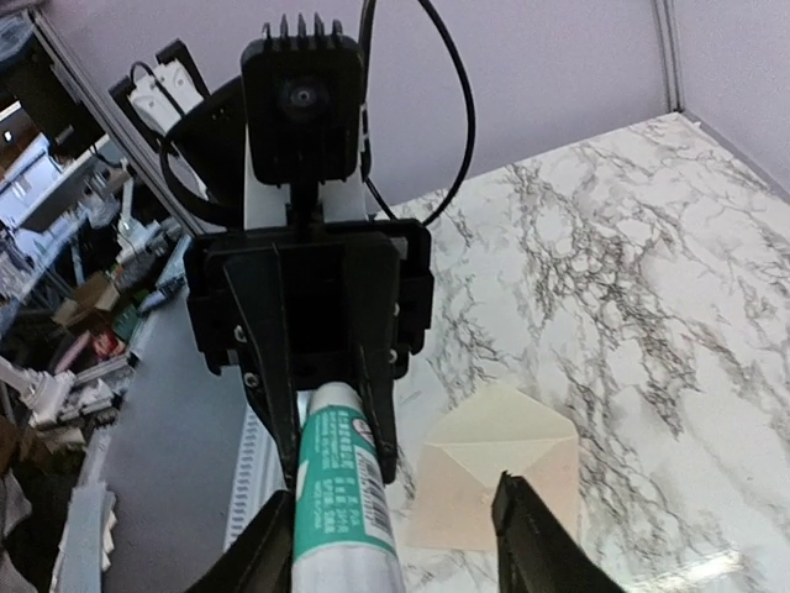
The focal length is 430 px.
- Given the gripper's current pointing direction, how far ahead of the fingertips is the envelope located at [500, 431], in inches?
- roughly 9.5 inches
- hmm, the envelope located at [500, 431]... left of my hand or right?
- right
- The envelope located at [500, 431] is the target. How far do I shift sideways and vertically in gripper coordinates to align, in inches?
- 4.6 inches to the right, then 8.4 inches down
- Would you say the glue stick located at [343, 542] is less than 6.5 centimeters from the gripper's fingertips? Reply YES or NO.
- YES
